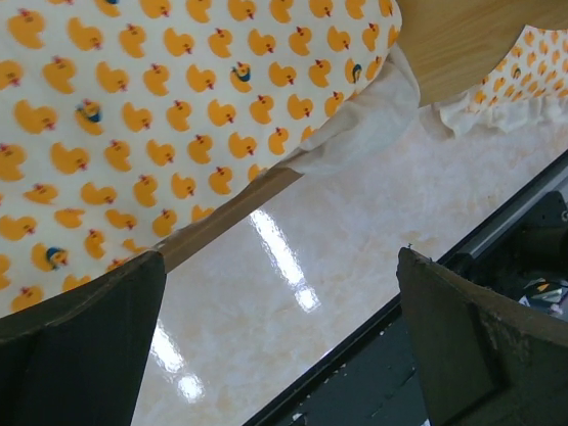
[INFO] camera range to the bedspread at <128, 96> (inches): 8
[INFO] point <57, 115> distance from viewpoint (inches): 7
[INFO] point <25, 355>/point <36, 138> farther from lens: point <36, 138>
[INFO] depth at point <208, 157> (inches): 9
